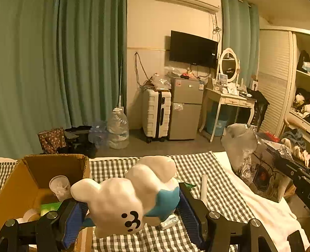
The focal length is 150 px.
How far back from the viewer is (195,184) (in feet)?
1.650

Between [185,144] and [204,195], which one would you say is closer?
[204,195]

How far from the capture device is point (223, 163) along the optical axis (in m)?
0.617

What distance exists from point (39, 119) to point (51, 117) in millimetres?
282

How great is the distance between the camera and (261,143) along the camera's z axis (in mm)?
148

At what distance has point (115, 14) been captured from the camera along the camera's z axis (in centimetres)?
157.3

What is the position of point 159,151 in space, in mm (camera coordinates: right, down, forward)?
(55, 295, 1759)

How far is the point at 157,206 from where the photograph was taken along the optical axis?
8.2cm

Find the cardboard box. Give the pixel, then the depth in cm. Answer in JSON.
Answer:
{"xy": [13, 194], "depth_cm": 24.3}

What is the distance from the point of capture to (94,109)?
2.044 metres

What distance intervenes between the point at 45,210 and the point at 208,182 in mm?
536

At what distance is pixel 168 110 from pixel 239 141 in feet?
5.441

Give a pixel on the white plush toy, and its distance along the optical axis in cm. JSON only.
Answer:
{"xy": [129, 194], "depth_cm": 7.9}

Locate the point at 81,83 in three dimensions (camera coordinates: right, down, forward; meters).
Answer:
(-0.972, -0.606, 1.853)

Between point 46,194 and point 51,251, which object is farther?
point 46,194

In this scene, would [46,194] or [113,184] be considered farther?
[46,194]

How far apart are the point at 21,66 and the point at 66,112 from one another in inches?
42.74

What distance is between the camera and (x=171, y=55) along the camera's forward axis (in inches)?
73.17

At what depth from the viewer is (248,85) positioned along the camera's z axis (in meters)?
2.254
